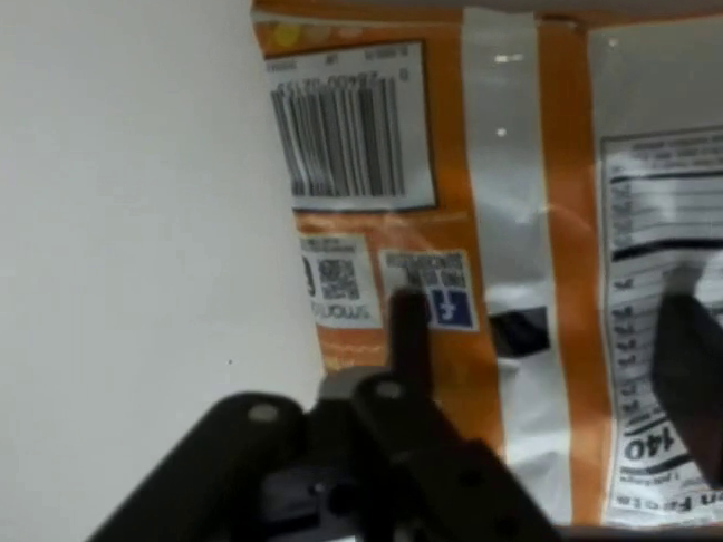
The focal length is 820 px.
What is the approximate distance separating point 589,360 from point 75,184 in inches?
4.82

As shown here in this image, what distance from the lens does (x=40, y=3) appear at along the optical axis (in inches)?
6.81

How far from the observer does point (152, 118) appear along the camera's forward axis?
184 millimetres

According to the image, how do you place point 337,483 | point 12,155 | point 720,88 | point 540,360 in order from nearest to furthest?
point 337,483 < point 720,88 < point 540,360 < point 12,155

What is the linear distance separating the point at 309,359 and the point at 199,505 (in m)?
0.116

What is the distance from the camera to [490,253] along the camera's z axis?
0.157 m

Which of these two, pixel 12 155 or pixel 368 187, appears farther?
pixel 12 155

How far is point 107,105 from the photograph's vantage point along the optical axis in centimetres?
18.3

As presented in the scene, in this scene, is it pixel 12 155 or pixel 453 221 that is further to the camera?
pixel 12 155

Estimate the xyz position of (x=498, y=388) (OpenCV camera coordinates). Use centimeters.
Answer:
(2.8, 2.4, 16.9)

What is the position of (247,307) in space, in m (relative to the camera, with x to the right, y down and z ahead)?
(-0.029, 0.009, 0.208)

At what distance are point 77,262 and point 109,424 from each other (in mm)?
50

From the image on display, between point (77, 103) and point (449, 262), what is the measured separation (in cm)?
9.1

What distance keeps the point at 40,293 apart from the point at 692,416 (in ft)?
0.506

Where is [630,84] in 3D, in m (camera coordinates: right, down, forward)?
(0.047, -0.033, 0.142)

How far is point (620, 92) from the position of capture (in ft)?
0.466

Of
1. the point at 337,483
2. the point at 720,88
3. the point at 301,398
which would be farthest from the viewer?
the point at 301,398

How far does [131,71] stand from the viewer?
179mm

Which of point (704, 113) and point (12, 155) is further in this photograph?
point (12, 155)

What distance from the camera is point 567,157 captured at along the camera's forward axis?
0.146 meters

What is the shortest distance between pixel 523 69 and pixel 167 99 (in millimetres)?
81

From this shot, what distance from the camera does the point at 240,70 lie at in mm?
178

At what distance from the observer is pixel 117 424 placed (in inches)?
8.96
